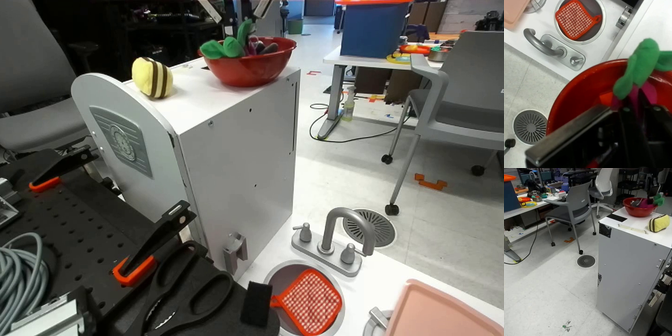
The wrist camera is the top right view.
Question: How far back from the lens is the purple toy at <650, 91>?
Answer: around 174 mm

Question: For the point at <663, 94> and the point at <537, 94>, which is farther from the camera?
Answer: the point at <537, 94>

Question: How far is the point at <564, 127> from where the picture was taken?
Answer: around 107 mm

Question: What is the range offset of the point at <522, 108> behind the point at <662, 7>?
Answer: around 998 mm

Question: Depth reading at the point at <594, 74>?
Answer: around 172 mm

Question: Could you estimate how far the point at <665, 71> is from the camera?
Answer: around 161 mm

